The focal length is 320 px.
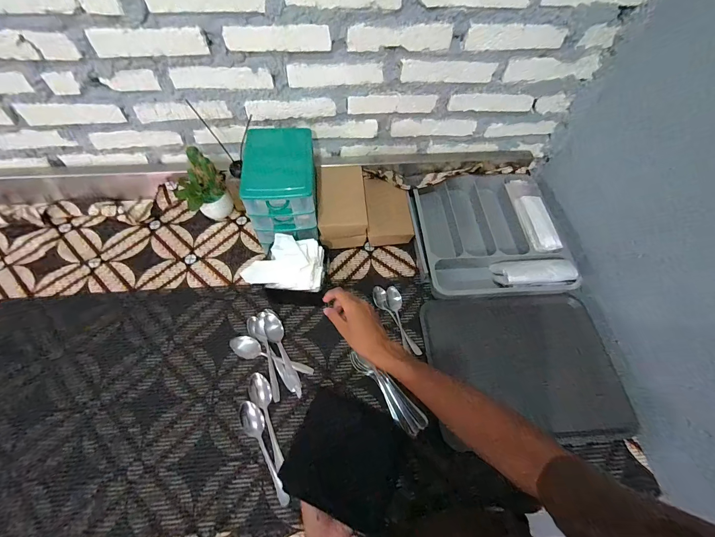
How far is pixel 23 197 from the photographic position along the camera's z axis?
0.815 metres

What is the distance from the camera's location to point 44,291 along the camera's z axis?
2.251 feet

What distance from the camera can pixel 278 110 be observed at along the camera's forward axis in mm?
678

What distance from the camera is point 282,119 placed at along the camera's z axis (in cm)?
70.4

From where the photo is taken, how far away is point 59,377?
594mm

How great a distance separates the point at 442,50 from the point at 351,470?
30.13 inches

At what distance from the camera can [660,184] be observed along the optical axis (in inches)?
24.93

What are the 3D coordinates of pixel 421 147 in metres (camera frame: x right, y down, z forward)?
(0.160, -0.303, 0.800)

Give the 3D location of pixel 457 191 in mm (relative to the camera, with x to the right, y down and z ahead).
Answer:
(256, -197, 821)

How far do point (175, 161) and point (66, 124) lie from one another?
20.1 cm

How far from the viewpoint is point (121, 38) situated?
0.541m

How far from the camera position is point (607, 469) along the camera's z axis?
54.9cm

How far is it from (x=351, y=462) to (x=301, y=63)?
0.717 meters

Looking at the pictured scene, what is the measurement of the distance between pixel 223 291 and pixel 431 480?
1.766 ft

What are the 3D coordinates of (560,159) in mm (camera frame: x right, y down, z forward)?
(524, -282, 827)

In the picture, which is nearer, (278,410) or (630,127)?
(278,410)

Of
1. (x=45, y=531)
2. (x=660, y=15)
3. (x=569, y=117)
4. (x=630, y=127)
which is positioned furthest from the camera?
(x=569, y=117)

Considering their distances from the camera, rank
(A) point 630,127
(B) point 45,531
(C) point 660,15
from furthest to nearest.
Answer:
(A) point 630,127, (C) point 660,15, (B) point 45,531

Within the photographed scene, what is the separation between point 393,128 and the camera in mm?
756

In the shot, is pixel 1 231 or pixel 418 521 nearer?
pixel 418 521

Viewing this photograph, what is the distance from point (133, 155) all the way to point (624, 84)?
108.2cm

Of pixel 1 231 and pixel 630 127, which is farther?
pixel 1 231

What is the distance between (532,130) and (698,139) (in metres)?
0.313
